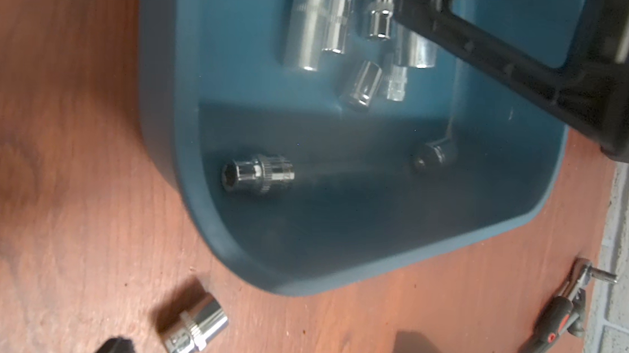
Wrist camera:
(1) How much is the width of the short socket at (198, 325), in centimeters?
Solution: 1.6cm
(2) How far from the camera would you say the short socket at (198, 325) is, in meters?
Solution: 0.152m
